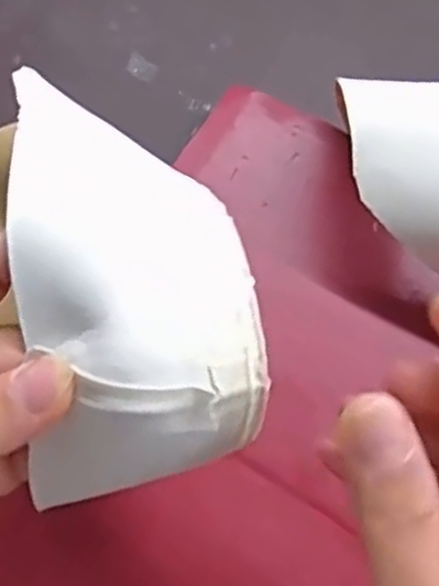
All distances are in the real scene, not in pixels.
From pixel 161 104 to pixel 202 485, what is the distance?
0.213 m

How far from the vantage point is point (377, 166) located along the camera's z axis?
327 millimetres

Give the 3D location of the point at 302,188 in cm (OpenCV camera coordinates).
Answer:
(4.2, -5.4, 38.2)

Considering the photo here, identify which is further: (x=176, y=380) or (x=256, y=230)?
(x=256, y=230)

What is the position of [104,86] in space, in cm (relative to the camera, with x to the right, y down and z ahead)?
(-6.9, -12.3, 42.8)

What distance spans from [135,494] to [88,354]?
0.508 feet

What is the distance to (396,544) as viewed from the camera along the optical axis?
18.5 centimetres

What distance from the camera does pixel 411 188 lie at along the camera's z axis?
324 millimetres

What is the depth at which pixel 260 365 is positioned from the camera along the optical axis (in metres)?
0.204

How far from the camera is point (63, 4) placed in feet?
1.462

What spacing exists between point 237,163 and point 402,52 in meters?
0.142

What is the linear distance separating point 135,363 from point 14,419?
0.114ft

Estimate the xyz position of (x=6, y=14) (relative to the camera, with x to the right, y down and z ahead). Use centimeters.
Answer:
(-13.4, -17.4, 43.9)

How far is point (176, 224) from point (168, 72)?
25.1 centimetres

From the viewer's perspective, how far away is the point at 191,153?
1.275 feet

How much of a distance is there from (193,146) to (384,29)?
0.154 metres

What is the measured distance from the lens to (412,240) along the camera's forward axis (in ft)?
1.083

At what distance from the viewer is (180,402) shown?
0.193 m

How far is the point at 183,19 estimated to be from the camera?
1.464 feet
